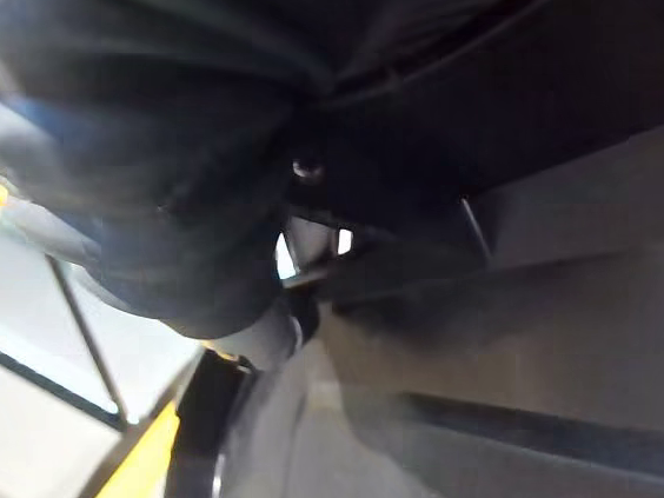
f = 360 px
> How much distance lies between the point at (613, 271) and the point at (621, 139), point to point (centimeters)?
3.3 centimetres
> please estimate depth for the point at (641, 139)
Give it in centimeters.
9.3 centimetres
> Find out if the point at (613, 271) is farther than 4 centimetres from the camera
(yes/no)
yes
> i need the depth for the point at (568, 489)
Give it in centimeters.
8.0 centimetres
